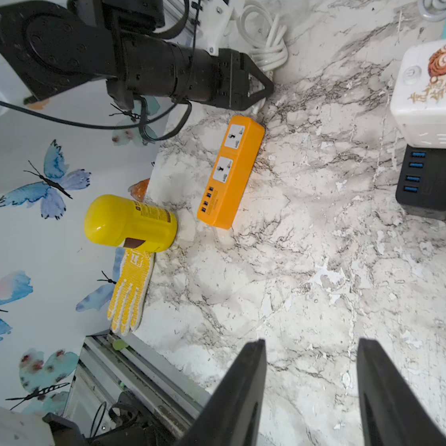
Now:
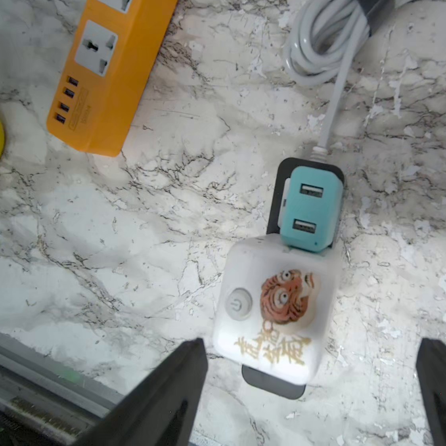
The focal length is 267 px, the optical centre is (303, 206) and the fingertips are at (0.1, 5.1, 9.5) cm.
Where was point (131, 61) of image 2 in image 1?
[238, 172]
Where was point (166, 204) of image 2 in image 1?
[253, 255]
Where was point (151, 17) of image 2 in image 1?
[249, 147]
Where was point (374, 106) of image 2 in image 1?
[378, 167]
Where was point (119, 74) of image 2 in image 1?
[233, 180]
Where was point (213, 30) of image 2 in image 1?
[281, 146]
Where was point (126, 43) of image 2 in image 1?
[236, 163]
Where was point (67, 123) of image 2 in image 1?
[206, 211]
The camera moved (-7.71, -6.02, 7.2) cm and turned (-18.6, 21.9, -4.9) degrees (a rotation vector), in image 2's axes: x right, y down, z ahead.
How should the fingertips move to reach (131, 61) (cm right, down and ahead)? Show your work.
Same point in image 1: (238, 172)
Lens distortion: small
With the camera's turn undone = (238, 172) rotated by (18.6, -21.9, 4.9) degrees = (103, 44)
Shift in x = 103 - 131 = -28 px
Pixels from centre = 103 - 303 = -200 px
Depth = (focal length * move right - pixels from centre * move ahead) / shift = (267 * (-7.71) - (-200) * 7.2) / (-28) = (-2058.57 - (-1440)) / (-28) = -618.57 / (-28) = 22.1 cm
Right of the camera: about -14.4 cm
Down from the camera: about -11.3 cm
From the fingertips = (right, down, depth) - fingertips = (-14.4, -11.3, 22.1) - (0.1, 5.1, 9.5) = (-14.5, -16.4, 12.6) cm
Between the fingers? no
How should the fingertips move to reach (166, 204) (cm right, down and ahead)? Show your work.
Same point in image 1: (253, 255)
Lens distortion: small, but non-square pixels can throw off triangulation
Depth by eye: about 24.3 cm
Right of the camera = (x - centre x) * depth / focal length = (166 - 303) * 24.3 / 267 = -12.5 cm
Down from the camera = (y - centre y) * depth / focal length = (204 - 206) * 24.3 / 267 = -0.2 cm
From the fingertips = (right, down, depth) - fingertips = (-12.5, -0.2, 24.3) - (0.1, 5.1, 9.5) = (-12.6, -5.3, 14.8) cm
Between the fingers? no
